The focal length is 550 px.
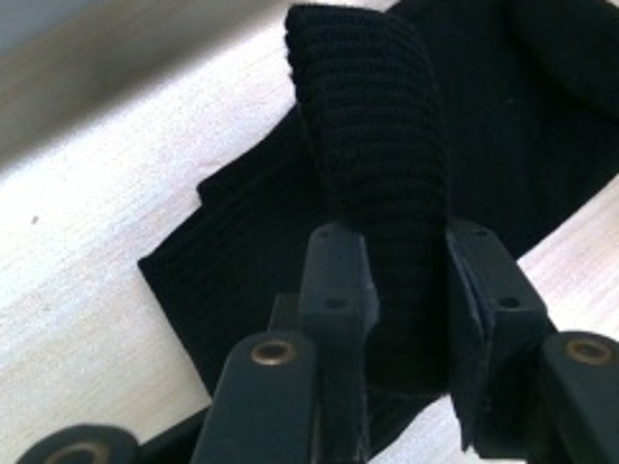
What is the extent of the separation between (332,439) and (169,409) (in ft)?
0.31

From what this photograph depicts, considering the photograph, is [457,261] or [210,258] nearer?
[457,261]

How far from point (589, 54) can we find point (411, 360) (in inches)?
4.95

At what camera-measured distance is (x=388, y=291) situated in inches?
3.99

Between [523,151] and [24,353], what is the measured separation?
15.7cm

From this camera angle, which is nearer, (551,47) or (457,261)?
(457,261)

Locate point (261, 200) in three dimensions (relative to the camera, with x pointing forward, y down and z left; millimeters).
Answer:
(160, -9, 14)

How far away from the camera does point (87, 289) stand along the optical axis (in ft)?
0.51

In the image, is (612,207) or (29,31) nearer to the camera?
(29,31)

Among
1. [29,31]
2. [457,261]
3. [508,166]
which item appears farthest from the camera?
[508,166]

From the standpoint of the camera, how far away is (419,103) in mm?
114

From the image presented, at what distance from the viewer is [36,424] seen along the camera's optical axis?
15.1cm

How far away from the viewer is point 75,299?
154 mm

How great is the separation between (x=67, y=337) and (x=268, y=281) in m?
0.06

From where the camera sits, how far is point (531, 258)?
189 mm

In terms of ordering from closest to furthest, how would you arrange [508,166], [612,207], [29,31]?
[29,31]
[508,166]
[612,207]

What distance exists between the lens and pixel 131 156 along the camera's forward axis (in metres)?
0.16

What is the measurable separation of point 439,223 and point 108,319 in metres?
0.10

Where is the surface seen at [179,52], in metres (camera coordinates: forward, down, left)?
(0.162, -0.052, 0.038)

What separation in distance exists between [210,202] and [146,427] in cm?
6.6

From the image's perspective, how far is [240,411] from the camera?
0.06 m

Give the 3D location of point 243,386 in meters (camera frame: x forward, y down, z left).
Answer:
(0.065, 0.018, 0.008)

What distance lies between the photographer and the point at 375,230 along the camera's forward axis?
0.10 meters
